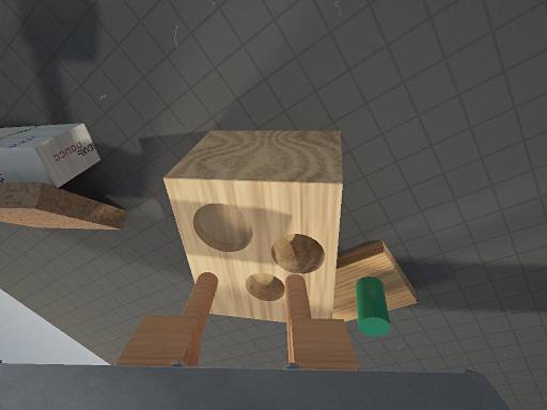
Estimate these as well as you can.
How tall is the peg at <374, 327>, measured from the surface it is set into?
Roughly 4.3 centimeters

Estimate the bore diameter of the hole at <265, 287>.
Roughly 2.9 centimeters

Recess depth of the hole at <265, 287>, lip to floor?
Roughly 1.4 centimeters

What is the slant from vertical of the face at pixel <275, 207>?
Roughly 90 deg

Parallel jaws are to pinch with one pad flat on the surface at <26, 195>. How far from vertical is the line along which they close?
Roughly 47 deg

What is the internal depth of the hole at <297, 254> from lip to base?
Roughly 2.8 centimeters

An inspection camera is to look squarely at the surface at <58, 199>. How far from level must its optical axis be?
Roughly 0 deg

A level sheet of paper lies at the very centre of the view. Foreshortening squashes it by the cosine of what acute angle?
Roughly 35 deg

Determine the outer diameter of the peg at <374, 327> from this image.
Roughly 2.5 centimeters

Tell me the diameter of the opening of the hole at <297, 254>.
Roughly 3.3 centimeters

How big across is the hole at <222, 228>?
Roughly 3.8 centimeters

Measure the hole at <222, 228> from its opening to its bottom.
Roughly 0.8 centimeters

